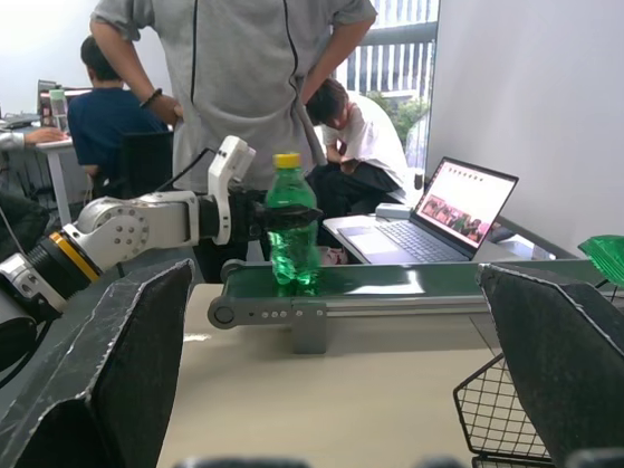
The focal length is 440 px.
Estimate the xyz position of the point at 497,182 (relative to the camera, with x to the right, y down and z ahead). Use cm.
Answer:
(44.2, -12.2, 105.4)

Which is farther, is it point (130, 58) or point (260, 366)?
point (130, 58)

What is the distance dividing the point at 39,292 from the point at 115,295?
1.230 ft

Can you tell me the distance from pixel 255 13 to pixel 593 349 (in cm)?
100.8

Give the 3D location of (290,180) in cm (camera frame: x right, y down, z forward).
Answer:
(-2.6, -6.4, 52.8)

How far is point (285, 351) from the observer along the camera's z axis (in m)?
0.523

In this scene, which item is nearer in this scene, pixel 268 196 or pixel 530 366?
pixel 530 366

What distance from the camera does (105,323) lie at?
6.8cm

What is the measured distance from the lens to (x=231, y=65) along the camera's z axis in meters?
0.950

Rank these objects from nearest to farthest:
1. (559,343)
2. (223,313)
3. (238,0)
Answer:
(559,343), (223,313), (238,0)

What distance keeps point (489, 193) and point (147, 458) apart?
3.616ft

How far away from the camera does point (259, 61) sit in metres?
0.954

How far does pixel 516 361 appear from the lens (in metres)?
0.089

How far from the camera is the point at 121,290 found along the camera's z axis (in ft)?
0.249

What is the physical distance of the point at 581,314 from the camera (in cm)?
7.1

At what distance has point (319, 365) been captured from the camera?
500 mm

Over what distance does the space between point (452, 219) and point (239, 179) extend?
0.790 metres

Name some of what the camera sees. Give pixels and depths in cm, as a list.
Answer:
- laptop (459, 210): 114.9 cm
- bright-green soda bottle (291, 238): 52.3 cm
